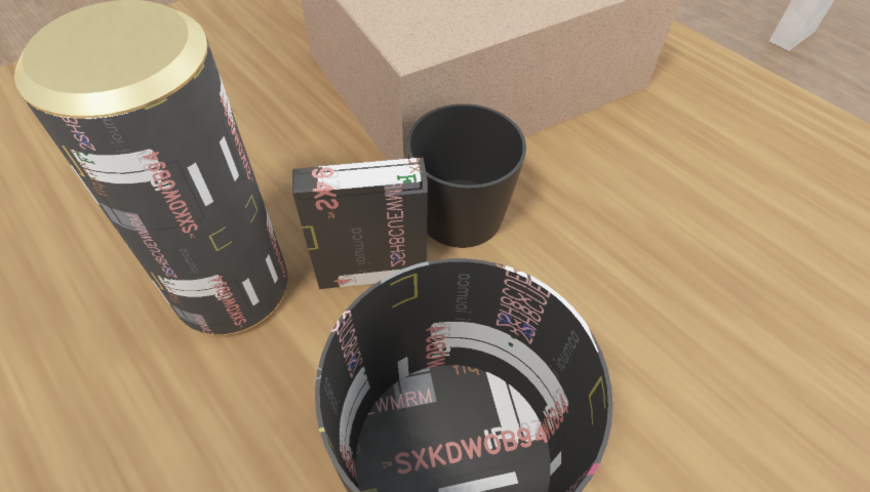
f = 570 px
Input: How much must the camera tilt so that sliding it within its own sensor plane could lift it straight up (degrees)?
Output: About 54 degrees
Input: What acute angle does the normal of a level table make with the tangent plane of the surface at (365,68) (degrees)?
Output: About 0 degrees
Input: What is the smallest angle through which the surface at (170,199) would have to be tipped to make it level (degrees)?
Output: About 90 degrees
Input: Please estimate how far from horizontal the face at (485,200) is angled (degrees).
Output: About 85 degrees
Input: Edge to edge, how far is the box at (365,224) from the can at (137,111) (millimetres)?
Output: About 14 mm
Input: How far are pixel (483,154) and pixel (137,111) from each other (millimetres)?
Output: About 175 mm
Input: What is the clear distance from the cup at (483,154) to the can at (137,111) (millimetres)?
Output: About 66 mm
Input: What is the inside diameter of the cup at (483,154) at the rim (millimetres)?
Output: About 51 mm
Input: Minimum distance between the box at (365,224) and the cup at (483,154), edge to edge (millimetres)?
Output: About 7 mm
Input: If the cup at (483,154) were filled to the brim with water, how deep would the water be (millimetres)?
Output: About 47 mm
